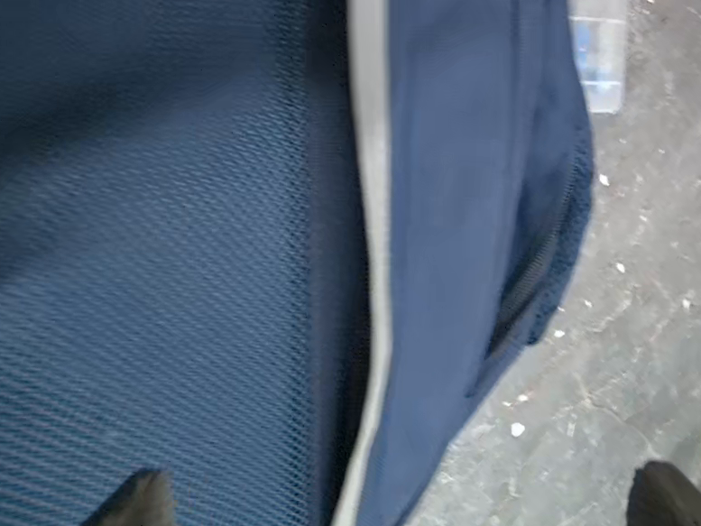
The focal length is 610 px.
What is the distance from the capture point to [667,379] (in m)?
0.418

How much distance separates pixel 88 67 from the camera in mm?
122

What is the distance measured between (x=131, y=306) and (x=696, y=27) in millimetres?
376

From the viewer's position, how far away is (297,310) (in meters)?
0.155

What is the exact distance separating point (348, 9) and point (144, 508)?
3.86 inches

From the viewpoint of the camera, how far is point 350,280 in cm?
16.0

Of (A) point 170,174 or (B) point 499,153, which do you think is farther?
(B) point 499,153

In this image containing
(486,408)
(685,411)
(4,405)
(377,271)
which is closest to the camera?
(4,405)

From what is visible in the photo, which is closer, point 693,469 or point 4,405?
point 4,405

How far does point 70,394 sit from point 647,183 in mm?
342

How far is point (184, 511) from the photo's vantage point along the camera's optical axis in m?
0.155

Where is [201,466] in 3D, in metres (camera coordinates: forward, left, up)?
(0.155, 0.034, -0.043)

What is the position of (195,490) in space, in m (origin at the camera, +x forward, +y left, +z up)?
(0.156, 0.035, -0.048)

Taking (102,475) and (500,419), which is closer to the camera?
(102,475)

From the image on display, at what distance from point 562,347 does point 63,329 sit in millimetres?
294

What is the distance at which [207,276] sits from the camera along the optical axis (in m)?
0.143

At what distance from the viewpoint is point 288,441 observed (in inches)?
6.57

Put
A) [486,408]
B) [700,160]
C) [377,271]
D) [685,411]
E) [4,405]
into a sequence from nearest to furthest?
[4,405] < [377,271] < [486,408] < [700,160] < [685,411]

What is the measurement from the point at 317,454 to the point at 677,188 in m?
0.318

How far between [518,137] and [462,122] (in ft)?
0.076

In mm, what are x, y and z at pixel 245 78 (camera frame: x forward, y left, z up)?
(133, 23, 39)

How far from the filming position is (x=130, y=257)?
0.440 feet

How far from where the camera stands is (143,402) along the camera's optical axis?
14.4 centimetres
